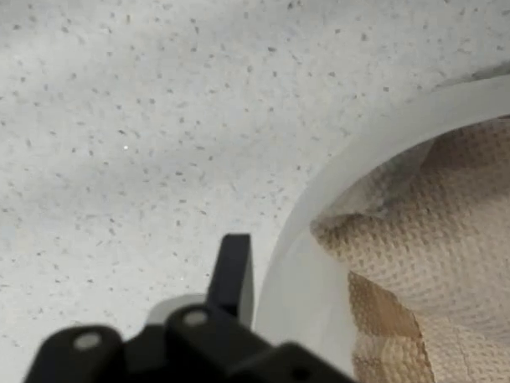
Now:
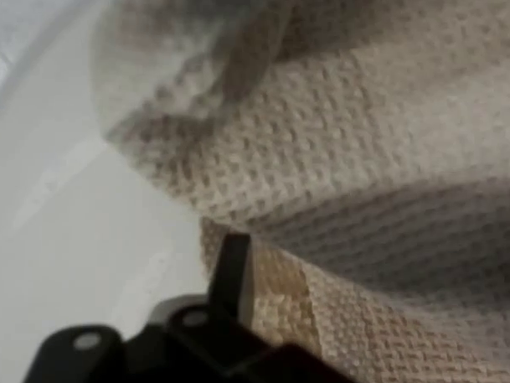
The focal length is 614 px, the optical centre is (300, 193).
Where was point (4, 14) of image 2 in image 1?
[236, 164]
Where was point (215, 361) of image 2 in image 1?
on the gripper
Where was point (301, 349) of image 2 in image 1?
on the gripper
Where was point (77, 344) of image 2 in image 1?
on the gripper
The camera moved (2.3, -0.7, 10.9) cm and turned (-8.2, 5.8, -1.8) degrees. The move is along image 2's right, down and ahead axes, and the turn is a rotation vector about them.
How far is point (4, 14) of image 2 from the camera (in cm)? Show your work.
Same point in image 1: (236, 164)
Lens distortion: small
With the camera's turn undone = (236, 164) rotated by (8.2, -5.8, 1.8) degrees = (173, 70)
Shift in x = 173 - 4 = 169 px
Pixels from centre = 173 - 300 = -127 px
Depth = (focal length * move right - pixels from centre * move ahead) / shift = (614 * 2.3 - (-127) * 10.9) / 169 = (1412.2 - (-1384.3)) / 169 = 2796.5 / 169 = 16.5 cm
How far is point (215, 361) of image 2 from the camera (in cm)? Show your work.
Same point in image 1: it moves with the camera, so can't triangulate
Estimated depth: about 10.3 cm
